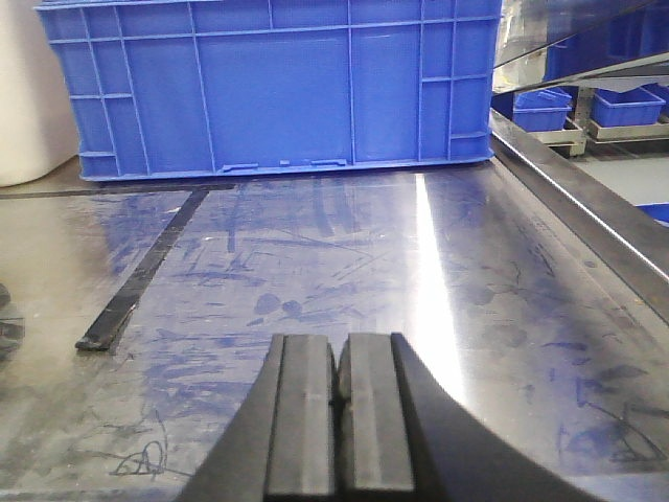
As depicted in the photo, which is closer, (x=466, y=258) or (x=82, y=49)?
(x=466, y=258)

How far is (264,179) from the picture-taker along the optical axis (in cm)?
51.0

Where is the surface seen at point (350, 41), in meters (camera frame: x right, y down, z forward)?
(0.015, -0.171, 0.454)

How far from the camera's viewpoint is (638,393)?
23.0 centimetres

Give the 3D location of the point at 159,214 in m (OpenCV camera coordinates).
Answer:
(-0.149, -0.018, 0.445)

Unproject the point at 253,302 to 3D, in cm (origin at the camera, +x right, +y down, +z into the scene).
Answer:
(-4.8, 4.0, 31.1)

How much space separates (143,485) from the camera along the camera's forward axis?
0.199 meters

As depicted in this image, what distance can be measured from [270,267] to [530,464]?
0.289 m

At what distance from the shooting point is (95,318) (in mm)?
303

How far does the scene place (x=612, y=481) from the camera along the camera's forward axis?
19.1 cm

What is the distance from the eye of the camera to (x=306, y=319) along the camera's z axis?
0.291 metres

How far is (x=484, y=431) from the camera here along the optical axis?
7.8cm

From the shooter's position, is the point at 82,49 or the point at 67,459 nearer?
the point at 67,459

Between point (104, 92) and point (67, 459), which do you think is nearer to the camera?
point (67, 459)

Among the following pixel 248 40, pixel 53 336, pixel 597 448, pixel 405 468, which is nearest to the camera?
pixel 405 468

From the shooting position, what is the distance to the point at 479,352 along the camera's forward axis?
258mm

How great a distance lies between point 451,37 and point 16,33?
0.403 m

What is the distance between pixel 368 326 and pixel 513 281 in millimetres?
101

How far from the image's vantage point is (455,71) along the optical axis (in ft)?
1.552

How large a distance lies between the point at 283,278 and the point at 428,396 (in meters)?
0.253

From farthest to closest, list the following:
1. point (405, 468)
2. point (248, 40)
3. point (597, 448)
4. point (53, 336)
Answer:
point (248, 40) > point (53, 336) > point (597, 448) > point (405, 468)

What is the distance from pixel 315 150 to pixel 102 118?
0.662 ft

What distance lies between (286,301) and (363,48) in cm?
26.0
